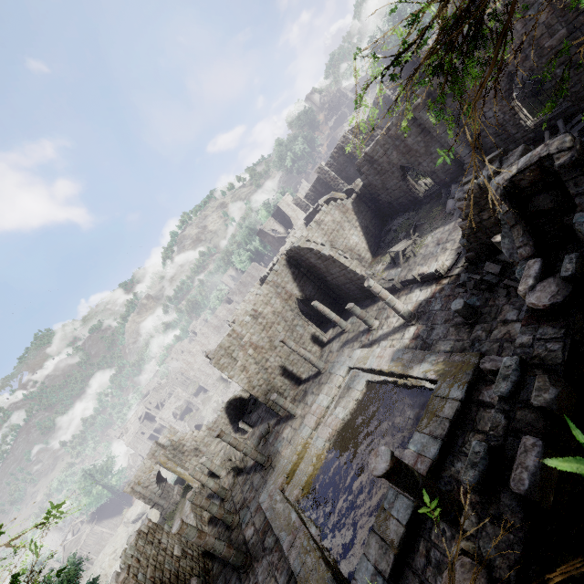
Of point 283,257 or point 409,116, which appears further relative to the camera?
point 283,257

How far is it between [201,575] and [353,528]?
34.6 feet

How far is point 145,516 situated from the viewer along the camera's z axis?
5275cm

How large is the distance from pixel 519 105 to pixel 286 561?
2517 centimetres

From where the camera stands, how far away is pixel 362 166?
81.0 ft

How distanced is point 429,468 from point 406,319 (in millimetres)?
7525

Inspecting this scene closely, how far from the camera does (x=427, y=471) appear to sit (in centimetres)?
893

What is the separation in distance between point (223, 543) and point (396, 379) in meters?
11.3

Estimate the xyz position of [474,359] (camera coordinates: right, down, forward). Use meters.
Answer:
(6.46, 2.37, 10.30)

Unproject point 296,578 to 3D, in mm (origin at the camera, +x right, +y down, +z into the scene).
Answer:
(151, 10509, 10727)

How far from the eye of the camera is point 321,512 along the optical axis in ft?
41.5

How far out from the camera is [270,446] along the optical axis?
19.9 meters

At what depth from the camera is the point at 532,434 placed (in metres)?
3.52

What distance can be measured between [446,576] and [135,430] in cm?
7999

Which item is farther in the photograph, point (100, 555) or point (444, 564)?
point (100, 555)

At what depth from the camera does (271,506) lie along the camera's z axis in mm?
14680

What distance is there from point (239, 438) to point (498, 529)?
24.0m

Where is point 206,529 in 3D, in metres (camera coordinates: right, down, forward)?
(-5.82, 16.22, 19.92)

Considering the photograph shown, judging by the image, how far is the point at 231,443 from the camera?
17641mm

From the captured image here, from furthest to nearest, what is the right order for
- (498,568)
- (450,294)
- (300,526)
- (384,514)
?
1. (450,294)
2. (300,526)
3. (384,514)
4. (498,568)

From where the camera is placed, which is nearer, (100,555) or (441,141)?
(441,141)

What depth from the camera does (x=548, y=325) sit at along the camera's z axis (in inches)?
165

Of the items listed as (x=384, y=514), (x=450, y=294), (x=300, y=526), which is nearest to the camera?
(x=384, y=514)
